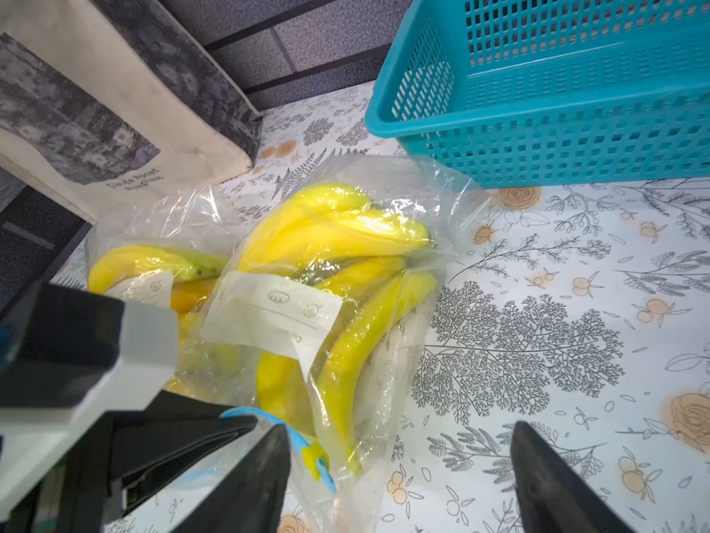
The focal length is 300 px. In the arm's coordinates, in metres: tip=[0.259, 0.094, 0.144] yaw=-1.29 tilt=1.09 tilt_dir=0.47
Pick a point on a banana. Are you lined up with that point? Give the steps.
Banana: at (130, 261)
Spot straight below the gripper: (464, 464)
Offset right in the picture: about -0.308 m
Offset up in the picture: about 0.163 m
Picture right, in the arm's axes = (cos(yaw), sin(yaw)) = (cos(-1.29), sin(-1.29)) = (0.277, -0.961)
Picture up, in the arm's axes = (-sin(yaw), cos(yaw)) = (0.961, 0.277)
Move = offset right * picture right + offset up * picture up = -0.308 * (0.277, -0.961) + 0.163 * (0.961, 0.277) = (0.071, 0.341) m
New position = tip + move = (0.259, 0.094) + (0.071, 0.341) = (0.330, 0.435) m
Distance to move = sqrt(0.071^2 + 0.341^2) = 0.348 m
Lined up (within 0.02 m)? 0.348 >= 0.02, so no
